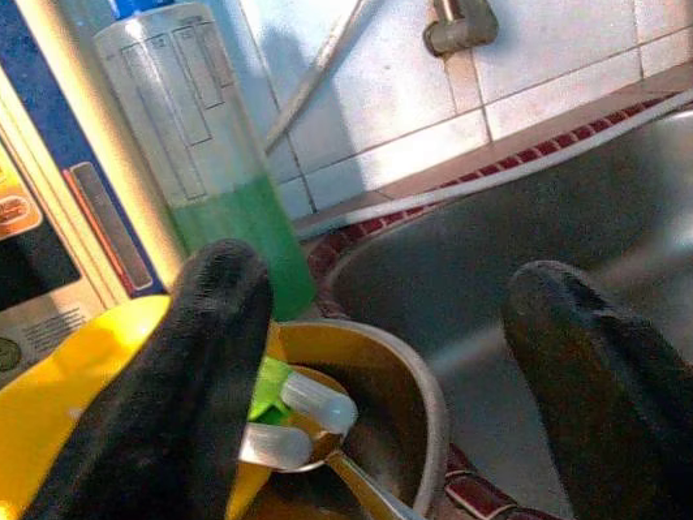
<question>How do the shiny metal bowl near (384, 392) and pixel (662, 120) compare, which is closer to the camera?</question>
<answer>the shiny metal bowl near (384, 392)</answer>
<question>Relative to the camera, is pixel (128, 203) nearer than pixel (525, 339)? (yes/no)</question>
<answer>no</answer>
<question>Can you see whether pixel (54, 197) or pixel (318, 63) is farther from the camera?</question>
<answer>pixel (318, 63)</answer>
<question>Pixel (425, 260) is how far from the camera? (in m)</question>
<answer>0.425 m</answer>
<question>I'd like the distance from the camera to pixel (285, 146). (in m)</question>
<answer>0.456 m</answer>
